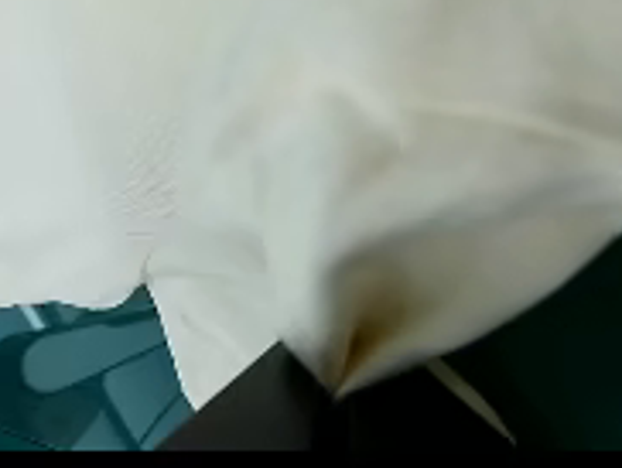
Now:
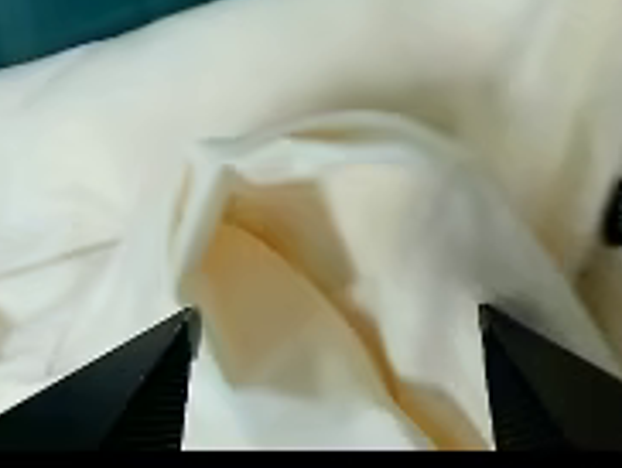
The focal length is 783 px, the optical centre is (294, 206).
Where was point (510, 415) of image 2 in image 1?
on the gripper
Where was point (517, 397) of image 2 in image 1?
on the gripper
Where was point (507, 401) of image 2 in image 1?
on the gripper
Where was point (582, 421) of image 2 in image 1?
on the gripper
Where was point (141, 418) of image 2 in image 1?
on the gripper
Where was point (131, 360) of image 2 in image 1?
on the gripper
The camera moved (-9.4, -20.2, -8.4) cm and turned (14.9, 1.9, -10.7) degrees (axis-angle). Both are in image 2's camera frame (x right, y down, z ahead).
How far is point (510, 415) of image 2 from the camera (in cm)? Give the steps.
In image 1: it moves with the camera, so can't triangulate
Estimated depth ≈ 14.3 cm
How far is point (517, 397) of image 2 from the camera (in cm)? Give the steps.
In image 1: it moves with the camera, so can't triangulate
Estimated depth ≈ 13.7 cm
